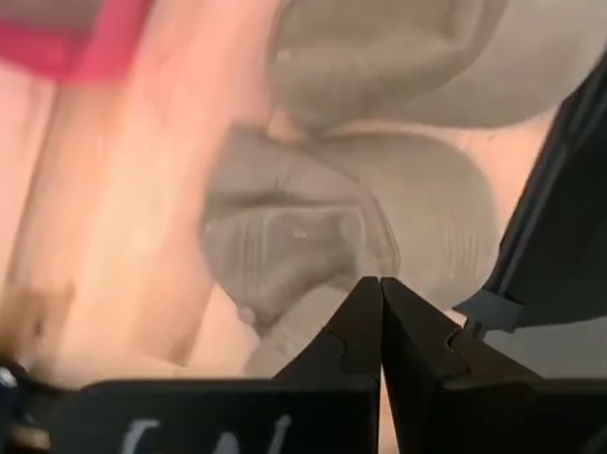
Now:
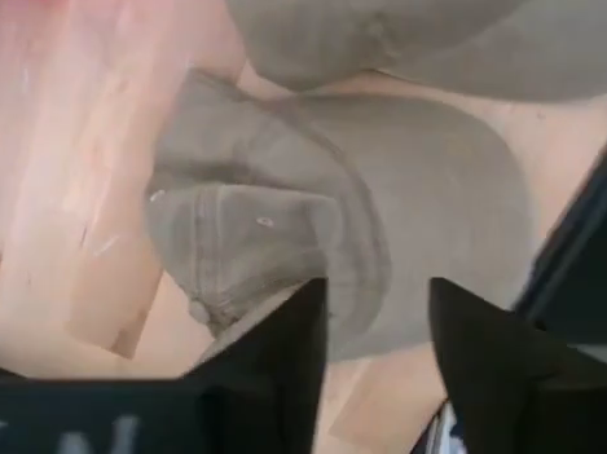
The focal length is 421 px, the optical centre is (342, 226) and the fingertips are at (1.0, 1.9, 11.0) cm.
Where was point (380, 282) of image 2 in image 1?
[394, 265]
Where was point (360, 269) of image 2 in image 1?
[380, 257]
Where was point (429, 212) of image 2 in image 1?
[422, 211]
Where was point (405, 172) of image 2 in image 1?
[403, 185]
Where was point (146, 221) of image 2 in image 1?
[200, 247]
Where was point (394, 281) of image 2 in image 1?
[402, 264]
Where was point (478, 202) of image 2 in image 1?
[455, 201]
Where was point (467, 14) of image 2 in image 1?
[437, 73]
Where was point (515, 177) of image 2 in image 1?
[480, 181]
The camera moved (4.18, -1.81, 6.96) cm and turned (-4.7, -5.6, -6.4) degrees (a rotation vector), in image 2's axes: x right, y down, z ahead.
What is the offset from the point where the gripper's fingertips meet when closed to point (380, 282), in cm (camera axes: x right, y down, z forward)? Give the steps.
Match in image 1: (394, 265)
Lens distortion: small
With the camera's turn undone = (394, 265) rotated by (4.7, 5.6, 6.4) degrees = (433, 239)
Parallax in x = 433 - 380 = 53 px
Pixels from centre = 433 - 342 = 91 px
Depth = (focal length * move right - pixels from centre * move ahead) / parallax = (421 * 4.18 - 91 * 6.96) / 53 = (1759.78 - 633.36) / 53 = 1126.42 / 53 = 21.3 cm
Right of the camera = (x - centre x) * depth / focal length = (380 - 342) * 21.3 / 421 = 1.9 cm
Down from the camera = (y - centre y) * depth / focal length = (282 - 226) * 21.3 / 421 = 2.8 cm
Offset = (right, down, depth) - fingertips = (1.9, 2.8, 21.3) - (1.0, 1.9, 11.0) = (0.9, 0.9, 10.3) cm
Would the fingertips close on that exact spot? no
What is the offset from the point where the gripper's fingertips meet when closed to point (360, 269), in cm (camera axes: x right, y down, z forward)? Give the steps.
Match in image 1: (380, 257)
Lens distortion: small
With the camera's turn undone = (380, 257) rotated by (4.7, 5.6, 6.4) degrees = (420, 229)
Parallax in x = 420 - 360 = 60 px
Pixels from centre = 420 - 342 = 78 px
Depth = (focal length * move right - pixels from centre * move ahead) / parallax = (421 * 4.18 - 78 * 6.96) / 60 = (1759.78 - 542.88) / 60 = 1216.9 / 60 = 20.3 cm
Right of the camera = (x - centre x) * depth / focal length = (360 - 342) * 20.3 / 421 = 0.9 cm
Down from the camera = (y - centre y) * depth / focal length = (269 - 226) * 20.3 / 421 = 2.1 cm
Offset = (right, down, depth) - fingertips = (0.9, 2.1, 20.3) - (1.0, 1.9, 11.0) = (-0.1, 0.2, 9.3) cm
Would the fingertips close on that exact spot? no
